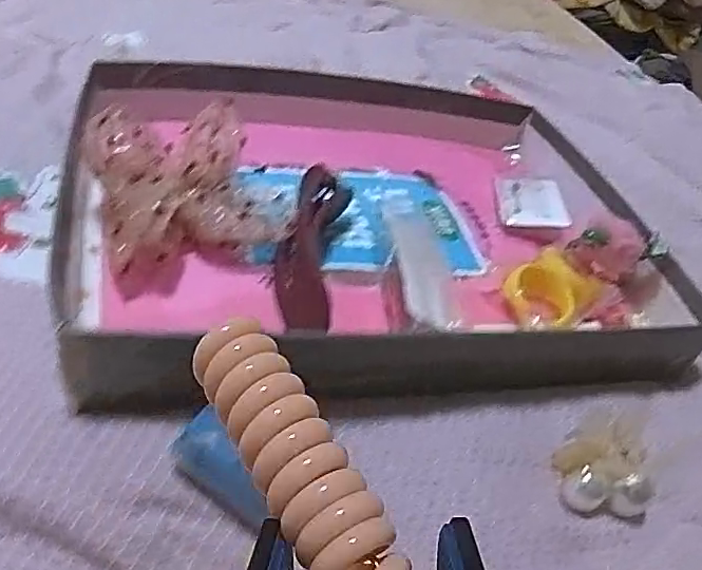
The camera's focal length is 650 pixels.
Input: For the small blue box at (221,469) and the grey box at (384,360), which is farther from the camera?
Output: the grey box
Input: How long would a straight line from the small blue box at (221,469) to the dark red clip at (305,252) be?
Output: 10.4 centimetres
Input: Okay, the surface at (584,13) versus the dark red clip at (305,252): which one's closer to the camera?
Output: the dark red clip at (305,252)
Input: Not the pixel distance, the real one: how far is the grey box at (384,360) from the dotted bow at (163,178)?
Output: 13.1 centimetres
